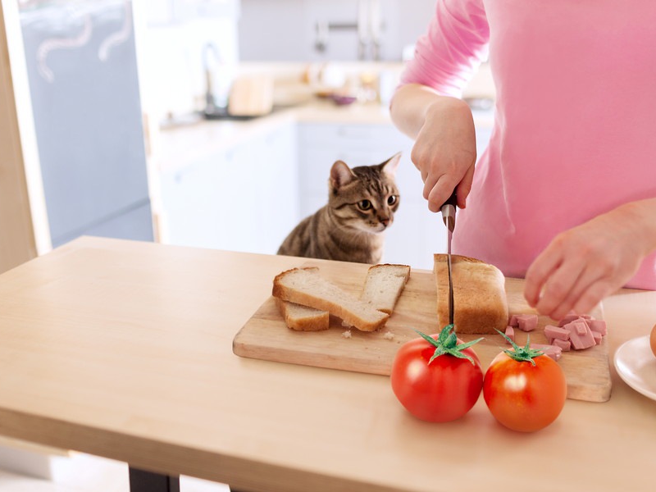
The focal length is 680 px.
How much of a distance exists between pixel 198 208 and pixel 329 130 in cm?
105

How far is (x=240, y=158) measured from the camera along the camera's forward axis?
123 inches

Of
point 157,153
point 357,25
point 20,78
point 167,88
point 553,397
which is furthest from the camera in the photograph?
point 357,25

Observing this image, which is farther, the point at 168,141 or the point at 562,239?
the point at 168,141

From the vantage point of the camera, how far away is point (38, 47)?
6.46ft

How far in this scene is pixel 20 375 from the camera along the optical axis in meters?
0.86

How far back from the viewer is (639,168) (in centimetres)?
106

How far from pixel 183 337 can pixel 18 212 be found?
52.1 inches

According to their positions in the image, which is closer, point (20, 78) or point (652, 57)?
point (652, 57)

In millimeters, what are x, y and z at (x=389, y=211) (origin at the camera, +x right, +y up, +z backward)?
(126, 69, -1390)

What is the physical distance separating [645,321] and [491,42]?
1.70ft

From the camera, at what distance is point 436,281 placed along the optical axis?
3.42ft

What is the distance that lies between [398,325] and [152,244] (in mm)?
607

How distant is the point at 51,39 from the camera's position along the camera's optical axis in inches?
78.7

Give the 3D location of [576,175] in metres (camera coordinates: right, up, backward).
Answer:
(0.40, 0.11, -1.11)

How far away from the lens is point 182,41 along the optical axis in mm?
3582

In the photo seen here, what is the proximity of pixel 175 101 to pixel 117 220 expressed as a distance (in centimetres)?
136

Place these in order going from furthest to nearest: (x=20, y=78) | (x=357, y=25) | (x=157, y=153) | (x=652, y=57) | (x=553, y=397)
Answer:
(x=357, y=25), (x=157, y=153), (x=20, y=78), (x=652, y=57), (x=553, y=397)

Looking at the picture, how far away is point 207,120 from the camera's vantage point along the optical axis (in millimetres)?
3495

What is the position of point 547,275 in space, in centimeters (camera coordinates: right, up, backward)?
(25, -3, -79)

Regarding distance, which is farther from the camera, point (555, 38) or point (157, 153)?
point (157, 153)

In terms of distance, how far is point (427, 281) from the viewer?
1.11 m

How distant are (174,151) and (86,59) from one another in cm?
62
